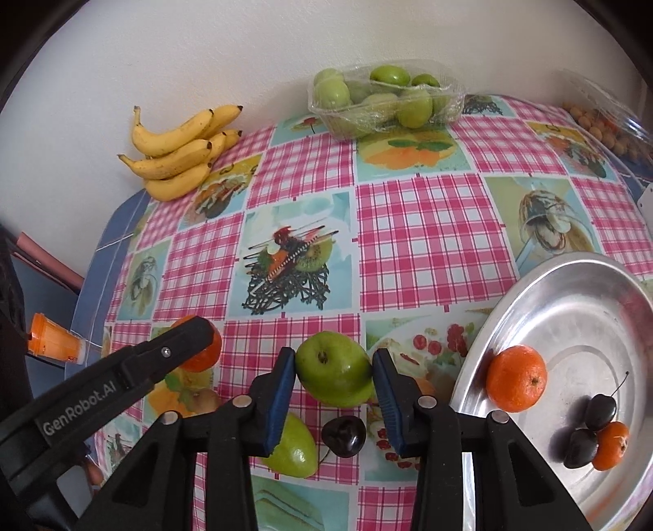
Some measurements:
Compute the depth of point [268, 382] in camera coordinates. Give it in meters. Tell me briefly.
The distance between the lens and point [268, 382] is 0.092 meters.
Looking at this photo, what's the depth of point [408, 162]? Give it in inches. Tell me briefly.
The distance between the lens and point [408, 162] is 8.6 inches.
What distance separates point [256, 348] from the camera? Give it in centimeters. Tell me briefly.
The distance between the lens and point [256, 348] is 19.2 centimeters.
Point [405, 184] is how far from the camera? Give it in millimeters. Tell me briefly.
The z-distance from the camera to point [405, 184] is 211 millimeters.
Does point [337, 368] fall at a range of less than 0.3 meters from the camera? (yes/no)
yes
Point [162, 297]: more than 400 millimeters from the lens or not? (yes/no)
no
